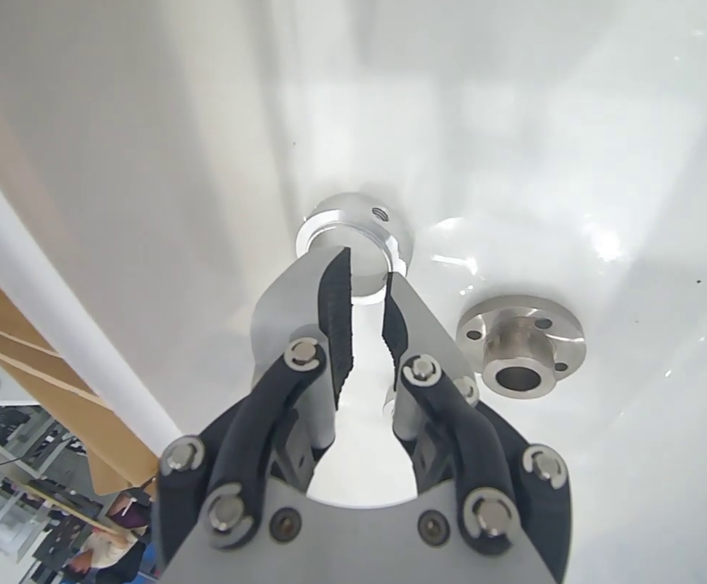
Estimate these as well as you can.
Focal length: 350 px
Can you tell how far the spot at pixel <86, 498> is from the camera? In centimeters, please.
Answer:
Approx. 321.4 centimeters.
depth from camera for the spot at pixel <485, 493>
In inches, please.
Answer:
Approx. 2.5 inches.
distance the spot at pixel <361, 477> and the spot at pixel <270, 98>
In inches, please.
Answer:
Approx. 13.5 inches.
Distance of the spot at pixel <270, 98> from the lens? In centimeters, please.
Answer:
Approx. 12.8 centimeters.
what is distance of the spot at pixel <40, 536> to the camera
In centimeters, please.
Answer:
Approx. 309.5 centimeters.
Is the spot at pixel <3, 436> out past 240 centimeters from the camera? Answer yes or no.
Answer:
Yes.
